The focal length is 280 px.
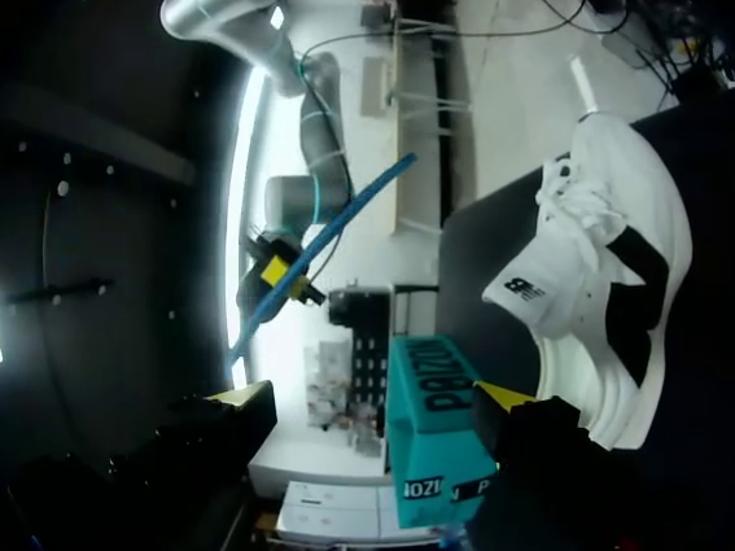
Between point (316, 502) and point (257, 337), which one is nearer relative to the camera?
point (316, 502)

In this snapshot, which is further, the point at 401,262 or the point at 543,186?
the point at 401,262

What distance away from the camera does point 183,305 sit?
2.797m

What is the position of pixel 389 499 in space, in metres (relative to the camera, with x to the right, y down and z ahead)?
(0.238, 2.602, 2.392)

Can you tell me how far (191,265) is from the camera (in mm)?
2840

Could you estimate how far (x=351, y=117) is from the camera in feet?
9.778

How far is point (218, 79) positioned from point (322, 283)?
3.152 m

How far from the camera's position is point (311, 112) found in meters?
0.471

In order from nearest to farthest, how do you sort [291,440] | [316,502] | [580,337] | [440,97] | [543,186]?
[580,337], [543,186], [316,502], [440,97], [291,440]

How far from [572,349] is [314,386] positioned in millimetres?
3453

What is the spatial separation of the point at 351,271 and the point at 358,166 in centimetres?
122.6

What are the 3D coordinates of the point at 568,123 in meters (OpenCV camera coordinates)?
(1.018, -0.790, 0.958)

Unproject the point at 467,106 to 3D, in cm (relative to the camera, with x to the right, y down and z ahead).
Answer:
(101.9, -176.0, 231.9)

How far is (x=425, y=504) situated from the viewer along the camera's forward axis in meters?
0.344

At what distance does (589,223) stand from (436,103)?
10.914ft

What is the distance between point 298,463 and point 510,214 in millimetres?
3738

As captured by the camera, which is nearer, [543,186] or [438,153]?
[543,186]

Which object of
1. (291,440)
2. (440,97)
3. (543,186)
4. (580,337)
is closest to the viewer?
(580,337)

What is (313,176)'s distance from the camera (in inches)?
19.16

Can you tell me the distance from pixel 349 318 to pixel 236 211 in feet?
5.634

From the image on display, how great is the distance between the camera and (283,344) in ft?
10.472

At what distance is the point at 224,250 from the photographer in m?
2.646

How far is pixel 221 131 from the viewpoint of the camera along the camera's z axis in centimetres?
270.2
